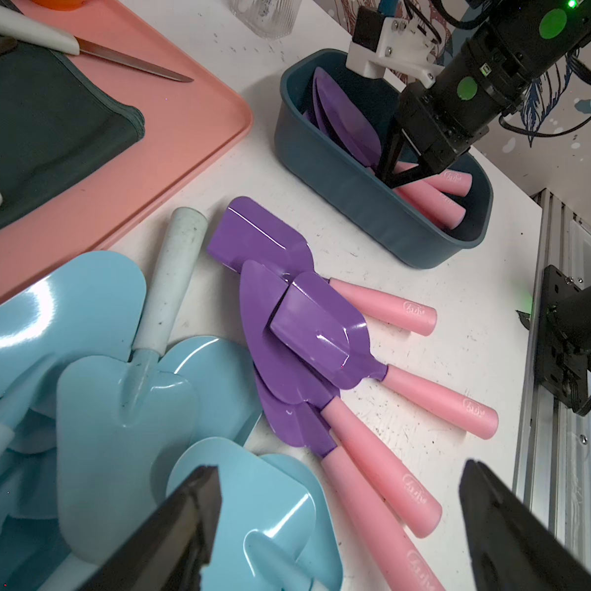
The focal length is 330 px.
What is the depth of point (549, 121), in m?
0.57
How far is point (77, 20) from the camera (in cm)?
30.8
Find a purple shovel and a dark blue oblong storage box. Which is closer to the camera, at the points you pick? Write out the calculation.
Purple shovel: pixel (293, 382), depth ~ 23.2 cm
Dark blue oblong storage box: pixel (309, 152), depth ~ 31.0 cm
Comparison: 23.2 < 31.0
Closer to the camera: purple shovel
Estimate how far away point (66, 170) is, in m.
0.23
